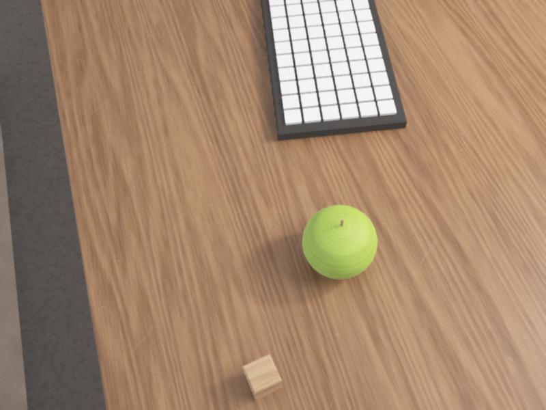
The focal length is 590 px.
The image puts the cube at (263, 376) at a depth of 46 cm.
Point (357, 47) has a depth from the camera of 64 cm.
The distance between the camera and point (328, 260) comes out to 48 cm.
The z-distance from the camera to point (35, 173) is 135 cm.
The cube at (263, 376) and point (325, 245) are 11 cm apart.
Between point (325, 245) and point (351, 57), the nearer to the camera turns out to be point (325, 245).
